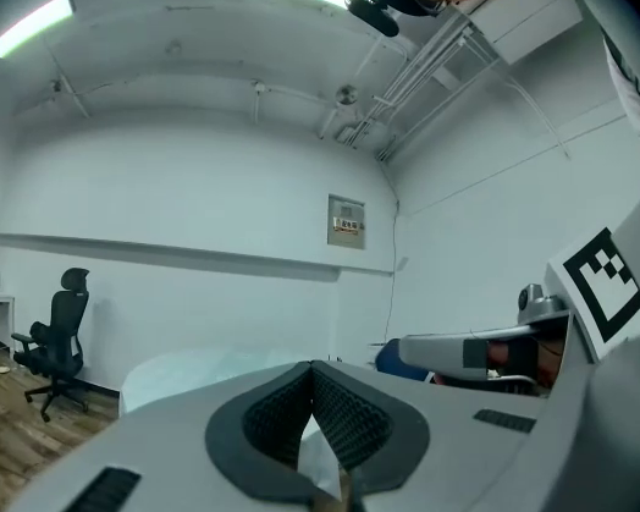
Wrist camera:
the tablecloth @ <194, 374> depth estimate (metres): 0.616
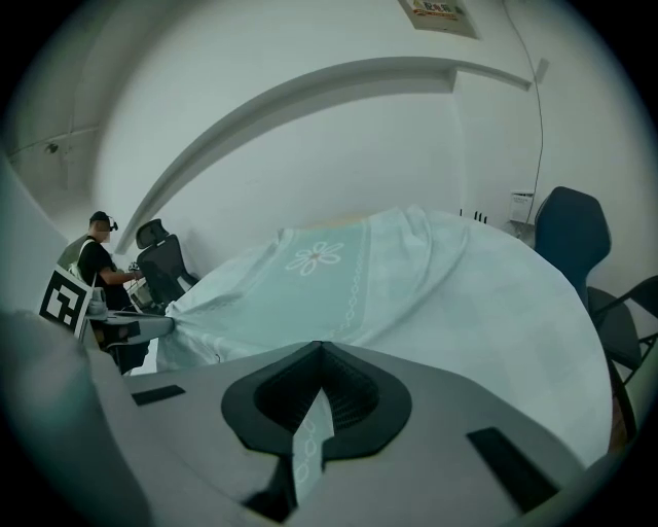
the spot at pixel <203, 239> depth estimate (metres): 1.186
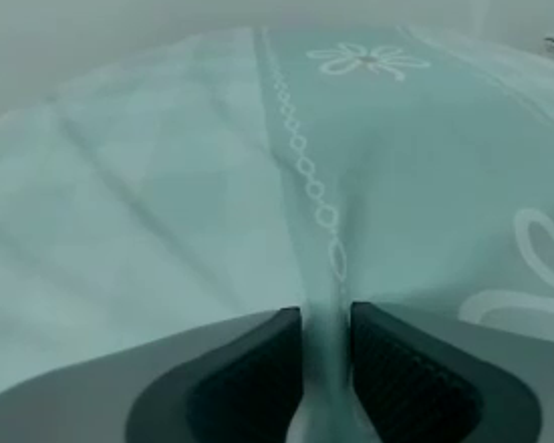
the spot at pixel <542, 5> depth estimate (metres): 0.720
